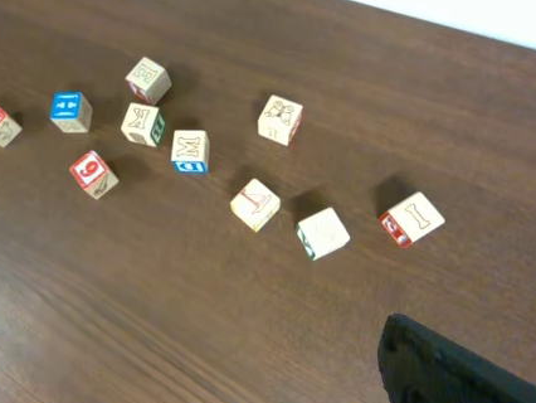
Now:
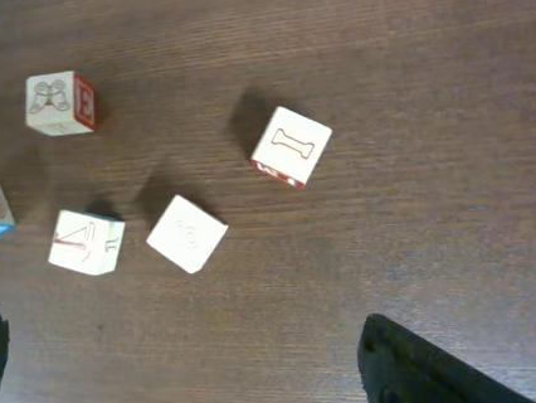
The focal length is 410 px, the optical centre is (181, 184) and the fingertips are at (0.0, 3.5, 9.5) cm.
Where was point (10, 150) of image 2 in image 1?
[227, 128]
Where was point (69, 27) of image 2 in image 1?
[303, 78]
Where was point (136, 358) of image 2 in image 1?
[242, 291]
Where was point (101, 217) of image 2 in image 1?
[276, 195]
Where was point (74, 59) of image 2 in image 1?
[296, 98]
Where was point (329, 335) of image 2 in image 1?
[374, 343]
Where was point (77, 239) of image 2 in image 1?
[256, 199]
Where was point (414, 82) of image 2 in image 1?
[508, 225]
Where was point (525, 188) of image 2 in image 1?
out of view
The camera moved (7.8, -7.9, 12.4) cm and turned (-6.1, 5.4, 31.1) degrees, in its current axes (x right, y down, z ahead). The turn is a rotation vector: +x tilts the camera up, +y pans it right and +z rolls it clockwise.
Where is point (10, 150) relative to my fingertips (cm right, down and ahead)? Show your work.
Match in image 1: (227, 128)
Lens distortion: small
With the camera's turn undone = (227, 128) rotated by (6.1, -5.4, -31.1) degrees = (143, 79)
Disparity in x = 143 - 10 = 133 px
Pixels from centre = 143 - 181 = -38 px
Depth = (focal length * move right - pixels from centre * move ahead) / disparity = (410 * 7.8 - (-38) * 12.4) / 133 = (3198 - (-471.2)) / 133 = 3669.2 / 133 = 27.6 cm
Right of the camera = (x - centre x) * depth / focal length = (10 - 181) * 27.6 / 410 = -11.5 cm
Down from the camera = (y - centre y) * depth / focal length = (150 - 184) * 27.6 / 410 = -2.3 cm
Offset = (right, down, depth) - fingertips = (-11.5, -2.3, 27.6) - (0.0, 3.5, 9.5) = (-11.5, -5.8, 18.1) cm
Between the fingers? no
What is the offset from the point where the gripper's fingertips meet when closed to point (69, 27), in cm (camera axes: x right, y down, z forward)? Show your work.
Match in image 1: (303, 78)
Lens distortion: small
With the camera's turn undone = (303, 78) rotated by (6.1, -5.4, -31.1) degrees = (183, -5)
Disparity in x = 183 - 69 = 114 px
Pixels from centre = 183 - 181 = 2 px
Depth = (focal length * move right - pixels from centre * move ahead) / disparity = (410 * 7.8 - 2 * 12.4) / 114 = (3198 - 24.8) / 114 = 3173.2 / 114 = 27.8 cm
Right of the camera = (x - centre x) * depth / focal length = (69 - 181) * 27.8 / 410 = -7.6 cm
Down from the camera = (y - centre y) * depth / focal length = (27 - 184) * 27.8 / 410 = -10.6 cm
Offset = (right, down, depth) - fingertips = (-7.6, -10.6, 27.8) - (0.0, 3.5, 9.5) = (-7.6, -14.1, 18.3) cm
Between the fingers? no
